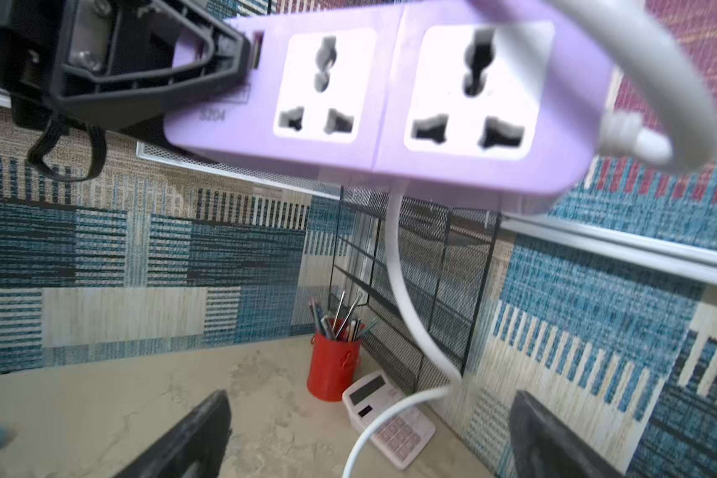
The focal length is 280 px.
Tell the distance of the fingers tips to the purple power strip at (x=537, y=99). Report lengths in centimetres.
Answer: Something like 10.0 centimetres.
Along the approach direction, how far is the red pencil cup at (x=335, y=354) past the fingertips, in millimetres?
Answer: 319 millimetres.
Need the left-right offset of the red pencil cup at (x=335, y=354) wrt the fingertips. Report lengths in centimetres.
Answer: Should be 6.9 centimetres to the left.
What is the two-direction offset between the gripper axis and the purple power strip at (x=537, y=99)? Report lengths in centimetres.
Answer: Move the gripper 4.3 centimetres to the right and 8.8 centimetres up.
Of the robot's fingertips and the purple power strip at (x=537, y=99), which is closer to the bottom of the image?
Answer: The robot's fingertips are closer to the bottom edge than the purple power strip at (x=537, y=99).
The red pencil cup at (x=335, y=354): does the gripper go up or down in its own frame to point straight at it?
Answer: In the gripper frame, the vertical direction toward the red pencil cup at (x=335, y=354) is down.
